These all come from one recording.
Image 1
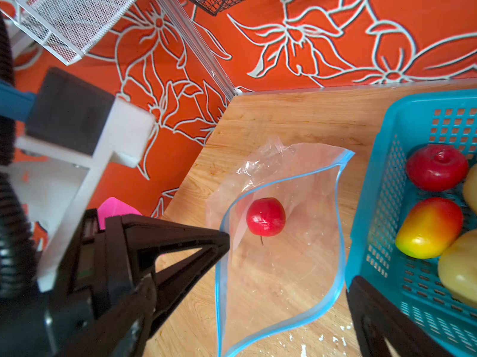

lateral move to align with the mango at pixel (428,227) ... right: 21.5 centimeters
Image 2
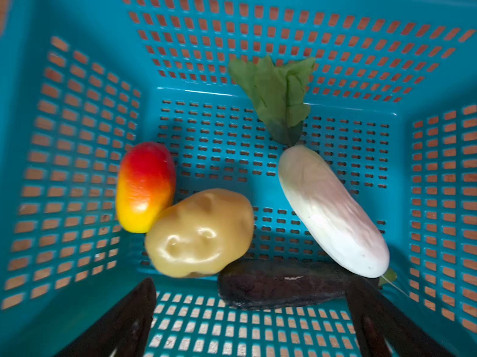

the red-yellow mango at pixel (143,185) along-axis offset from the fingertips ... 8.7 centimeters
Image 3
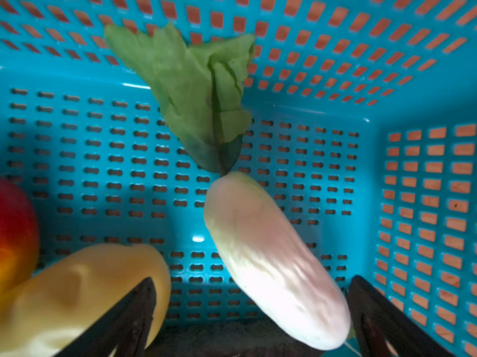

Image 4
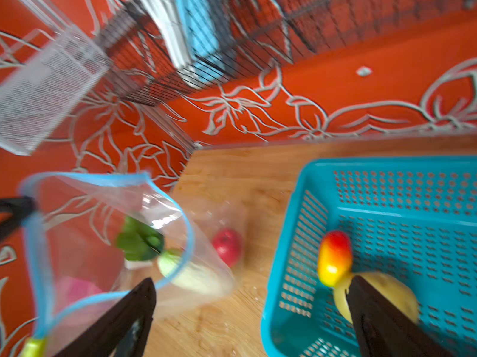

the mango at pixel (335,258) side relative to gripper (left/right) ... right
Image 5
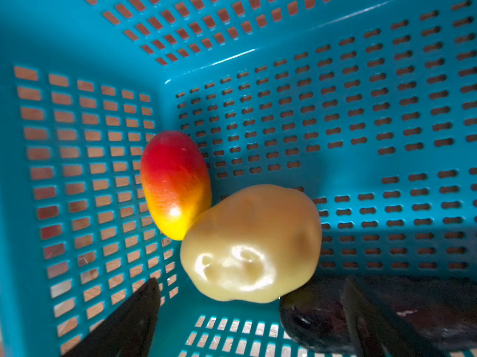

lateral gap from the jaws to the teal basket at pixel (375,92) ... right: 8.4 centimeters
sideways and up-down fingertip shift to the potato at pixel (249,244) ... left: 0.1 centimeters, up: 0.4 centimeters
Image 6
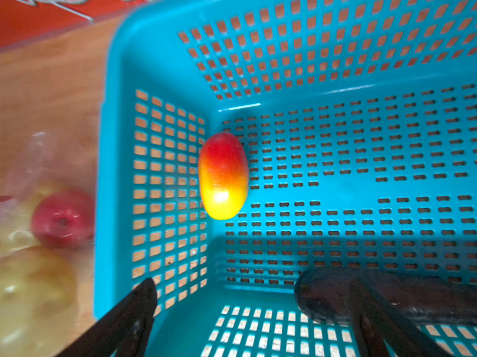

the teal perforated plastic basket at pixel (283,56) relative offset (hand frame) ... right: 2.8 centimeters, up: 9.4 centimeters, forward: 13.3 centimeters
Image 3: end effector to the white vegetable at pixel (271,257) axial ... 1.9 centimeters
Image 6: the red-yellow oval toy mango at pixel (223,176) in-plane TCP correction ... left: 2.4 centimeters, up: 0.4 centimeters
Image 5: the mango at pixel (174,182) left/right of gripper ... left
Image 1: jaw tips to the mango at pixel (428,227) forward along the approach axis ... 12.4 centimeters
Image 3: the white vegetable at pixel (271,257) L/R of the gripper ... right
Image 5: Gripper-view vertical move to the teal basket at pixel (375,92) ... up
